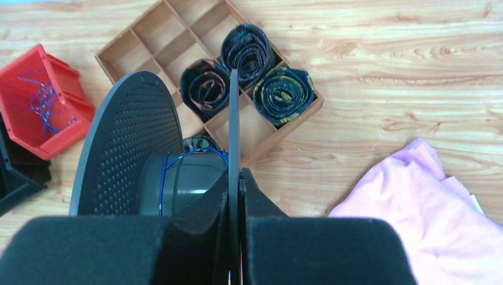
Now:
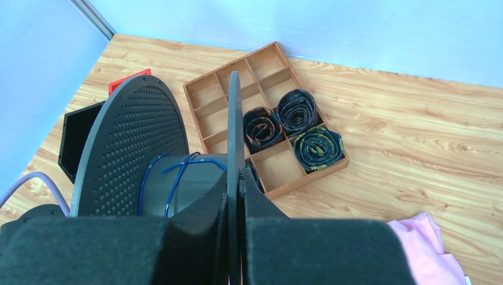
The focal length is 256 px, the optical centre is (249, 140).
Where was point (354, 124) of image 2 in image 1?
[318, 54]
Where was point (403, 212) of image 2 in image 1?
[394, 143]
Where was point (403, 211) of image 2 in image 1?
[394, 143]
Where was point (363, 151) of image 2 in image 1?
[336, 84]
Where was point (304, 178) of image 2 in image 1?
[275, 135]
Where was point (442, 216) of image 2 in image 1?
[436, 136]
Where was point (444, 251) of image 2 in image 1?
[445, 175]
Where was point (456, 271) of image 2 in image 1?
[462, 193]
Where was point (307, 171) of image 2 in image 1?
[277, 126]
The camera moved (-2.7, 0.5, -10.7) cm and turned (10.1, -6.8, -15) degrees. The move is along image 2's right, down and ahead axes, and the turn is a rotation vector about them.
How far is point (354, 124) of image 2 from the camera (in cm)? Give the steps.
Same point in image 1: (318, 54)
Lens distortion: small
With the camera's turn undone = (318, 54) rotated by (-10.1, 6.8, 15) degrees = (363, 123)
Parallax in x = 363 − 354 = 9 px, too small to triangulate
Depth ≈ 55.6 cm
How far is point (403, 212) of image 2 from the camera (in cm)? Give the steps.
Same point in image 1: (394, 143)
Lens distortion: small
With the camera's turn undone = (394, 143) rotated by (-10.1, 6.8, 15) degrees = (430, 237)
Parallax in x = 430 − 403 = 27 px
Pixels from centre = 430 − 249 = 181 px
Depth = (focal length × move right − pixels from centre × move ahead) / parallax = (256 × (-2.7) − 181 × (-10.7)) / 27 = (-691.2 − (-1936.7)) / 27 = 1245.5 / 27 = 46.1 cm
